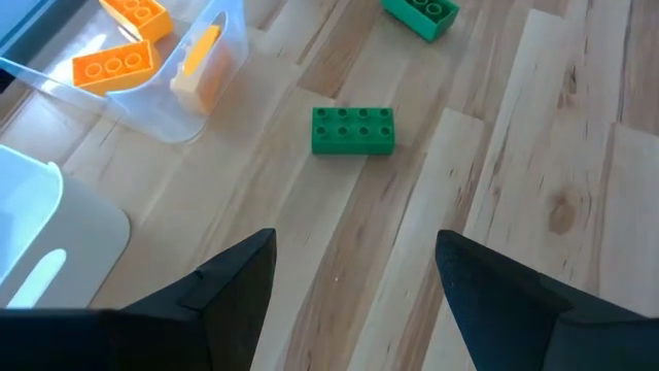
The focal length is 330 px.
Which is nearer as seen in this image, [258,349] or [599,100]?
[258,349]

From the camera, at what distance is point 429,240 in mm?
247

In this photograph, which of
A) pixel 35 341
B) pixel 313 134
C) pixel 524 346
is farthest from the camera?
pixel 313 134

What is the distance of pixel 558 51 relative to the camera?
0.31 metres

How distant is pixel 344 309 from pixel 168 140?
0.19 meters

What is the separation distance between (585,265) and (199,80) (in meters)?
0.31

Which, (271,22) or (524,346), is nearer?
(524,346)

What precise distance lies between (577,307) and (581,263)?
0.23 metres

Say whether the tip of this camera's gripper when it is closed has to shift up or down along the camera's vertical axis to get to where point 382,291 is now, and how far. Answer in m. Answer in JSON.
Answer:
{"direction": "down", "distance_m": 0.053}

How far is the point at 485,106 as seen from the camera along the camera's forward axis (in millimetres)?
286

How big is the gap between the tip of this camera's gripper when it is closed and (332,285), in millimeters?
138

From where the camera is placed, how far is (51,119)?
0.29 metres

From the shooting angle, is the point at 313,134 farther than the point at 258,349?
Yes

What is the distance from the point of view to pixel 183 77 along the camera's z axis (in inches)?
8.92

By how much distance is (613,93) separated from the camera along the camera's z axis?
0.29 metres

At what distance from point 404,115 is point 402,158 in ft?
0.13

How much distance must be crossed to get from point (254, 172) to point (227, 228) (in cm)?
4.9

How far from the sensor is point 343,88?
0.966ft

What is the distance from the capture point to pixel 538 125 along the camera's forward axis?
0.28 m

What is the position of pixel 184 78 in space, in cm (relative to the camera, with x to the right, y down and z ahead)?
(-10.1, -7.5, 22.8)

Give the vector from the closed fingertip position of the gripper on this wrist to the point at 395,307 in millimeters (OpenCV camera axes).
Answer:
(35, 64, 122)

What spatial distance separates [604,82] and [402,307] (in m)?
0.27

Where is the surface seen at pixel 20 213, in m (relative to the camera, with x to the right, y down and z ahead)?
(-0.240, 0.020, 0.254)

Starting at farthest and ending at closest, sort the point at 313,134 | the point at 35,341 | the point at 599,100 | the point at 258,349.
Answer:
the point at 599,100 > the point at 313,134 > the point at 258,349 > the point at 35,341

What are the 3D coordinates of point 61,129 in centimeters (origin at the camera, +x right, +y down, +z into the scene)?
(-23.1, -5.0, 28.2)

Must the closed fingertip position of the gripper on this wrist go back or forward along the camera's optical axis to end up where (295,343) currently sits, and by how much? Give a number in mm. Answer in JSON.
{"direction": "forward", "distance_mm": 116}

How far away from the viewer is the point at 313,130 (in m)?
0.26
